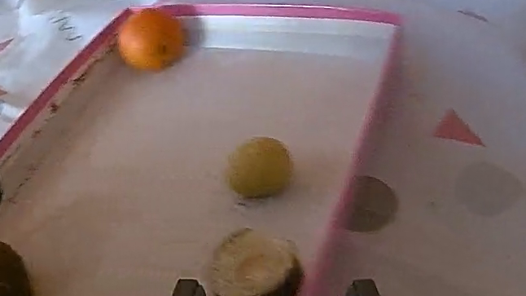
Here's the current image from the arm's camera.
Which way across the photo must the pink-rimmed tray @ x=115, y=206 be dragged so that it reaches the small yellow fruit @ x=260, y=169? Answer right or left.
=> right
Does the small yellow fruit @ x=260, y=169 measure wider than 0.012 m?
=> yes
